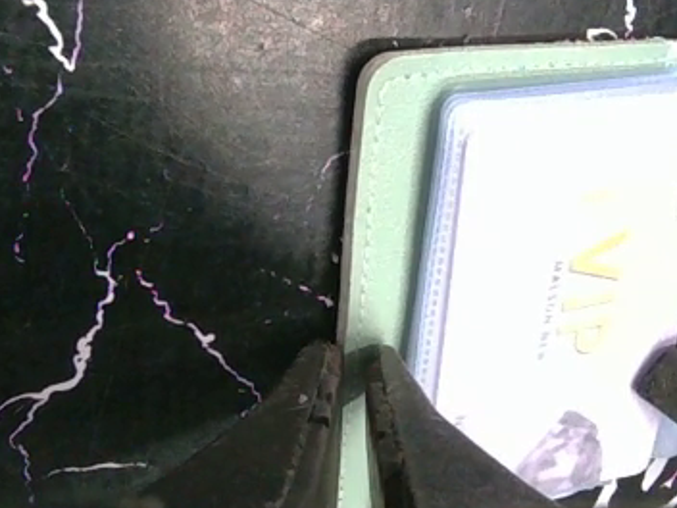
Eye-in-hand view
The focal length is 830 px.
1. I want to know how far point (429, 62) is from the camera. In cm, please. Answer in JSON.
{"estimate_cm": 12.6}
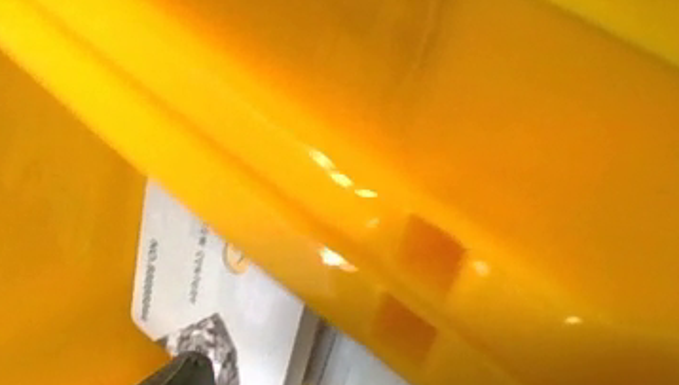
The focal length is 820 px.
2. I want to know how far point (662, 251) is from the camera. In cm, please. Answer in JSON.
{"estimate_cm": 8.6}
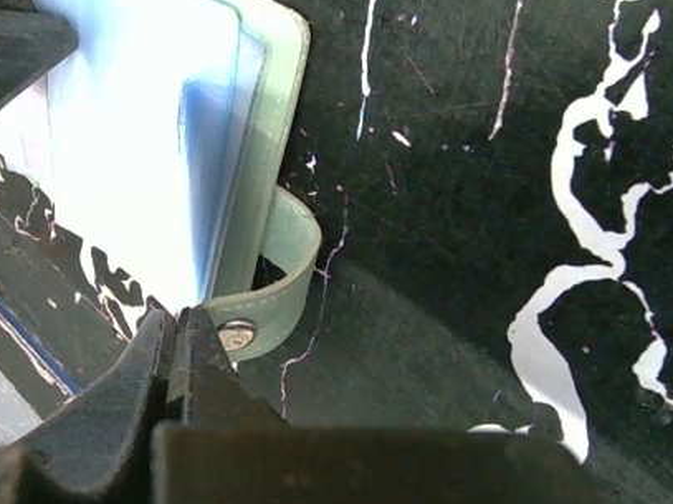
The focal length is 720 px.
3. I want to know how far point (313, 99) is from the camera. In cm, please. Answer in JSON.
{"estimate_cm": 15.6}
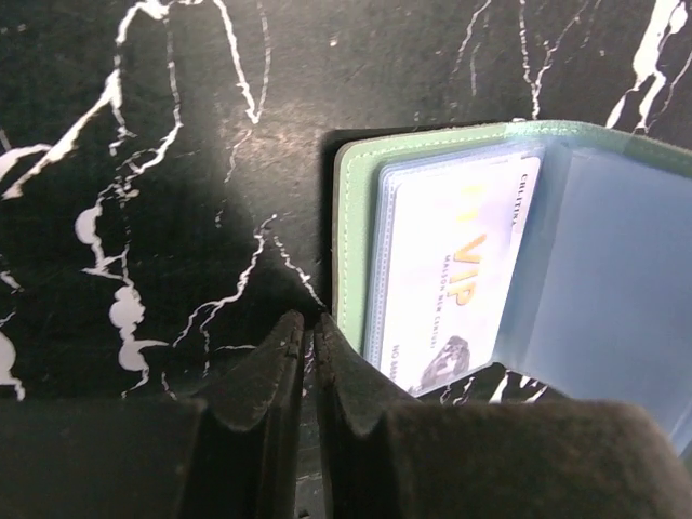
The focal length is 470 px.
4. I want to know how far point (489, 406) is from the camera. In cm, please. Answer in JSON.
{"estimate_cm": 3.4}
